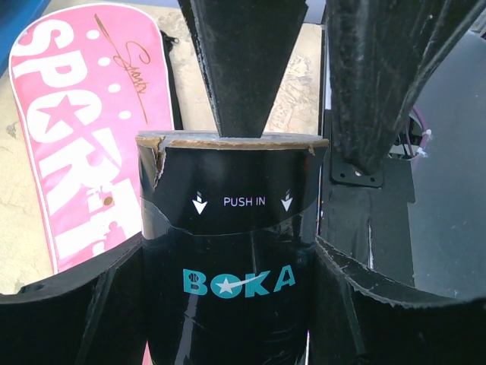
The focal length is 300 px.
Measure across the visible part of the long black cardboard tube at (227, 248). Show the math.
Physical span ≈ 5.8 cm
Endpoints: (143, 248), (314, 248)
Apparent span = 314 − 143 = 171 px
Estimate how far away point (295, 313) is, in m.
0.10
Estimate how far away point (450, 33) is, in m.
0.07
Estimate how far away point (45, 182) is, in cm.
36.5
